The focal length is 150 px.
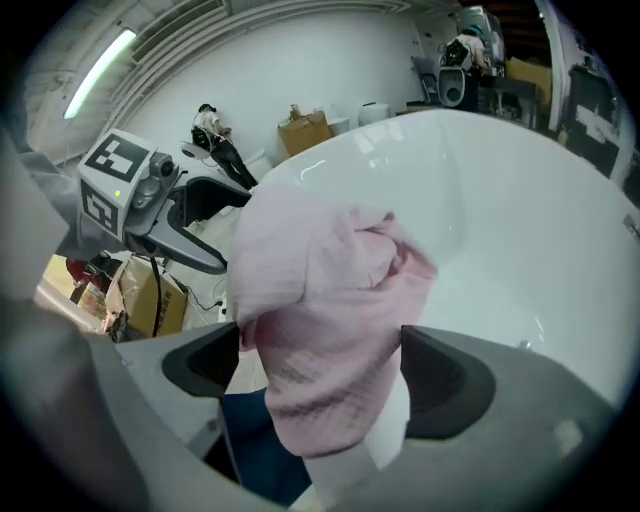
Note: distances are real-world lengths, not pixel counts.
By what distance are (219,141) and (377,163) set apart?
2265mm

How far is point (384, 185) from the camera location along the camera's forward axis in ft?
1.355

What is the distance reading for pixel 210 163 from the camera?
6.824ft

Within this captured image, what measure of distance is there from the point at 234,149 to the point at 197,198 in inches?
92.89

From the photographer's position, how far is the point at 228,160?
179.9cm

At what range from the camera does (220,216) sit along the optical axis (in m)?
2.153

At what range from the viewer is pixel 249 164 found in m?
1.812

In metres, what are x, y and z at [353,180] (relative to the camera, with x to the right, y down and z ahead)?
(0.105, -0.204, 0.396)

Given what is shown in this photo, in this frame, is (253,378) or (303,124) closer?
(253,378)

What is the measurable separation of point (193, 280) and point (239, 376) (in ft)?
3.681

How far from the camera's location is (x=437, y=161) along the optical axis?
1.255ft

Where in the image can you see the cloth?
(320,291)

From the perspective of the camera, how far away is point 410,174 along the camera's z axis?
0.402 m

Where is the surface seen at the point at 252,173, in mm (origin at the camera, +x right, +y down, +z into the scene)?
(-907, -1130, 1921)

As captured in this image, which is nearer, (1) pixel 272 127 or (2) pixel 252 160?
(2) pixel 252 160

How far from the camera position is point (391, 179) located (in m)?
0.408

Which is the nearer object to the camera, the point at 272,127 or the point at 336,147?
the point at 336,147

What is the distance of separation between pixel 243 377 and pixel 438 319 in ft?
3.127
